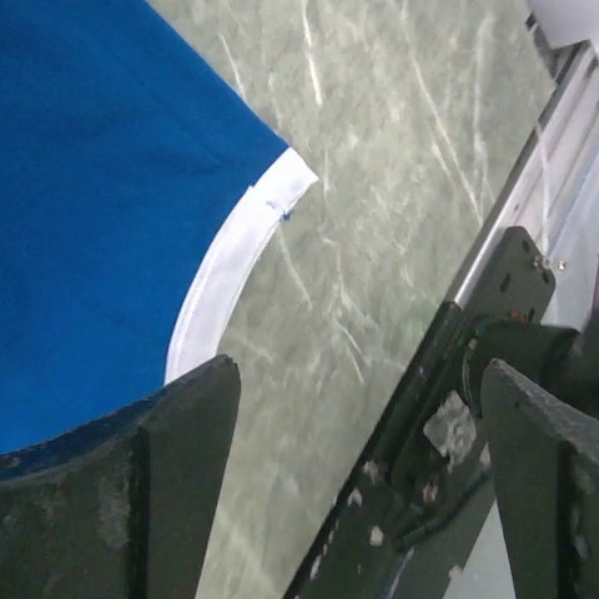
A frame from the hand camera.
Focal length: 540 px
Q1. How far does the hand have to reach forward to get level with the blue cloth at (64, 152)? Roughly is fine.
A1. approximately 8 centimeters

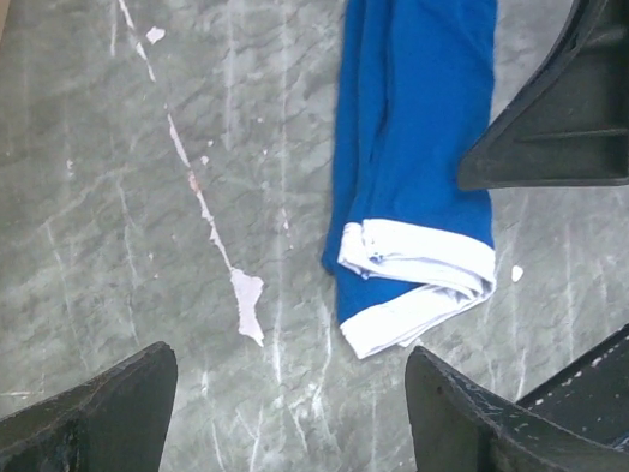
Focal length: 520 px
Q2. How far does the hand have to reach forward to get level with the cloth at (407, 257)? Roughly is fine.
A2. approximately 10 centimeters

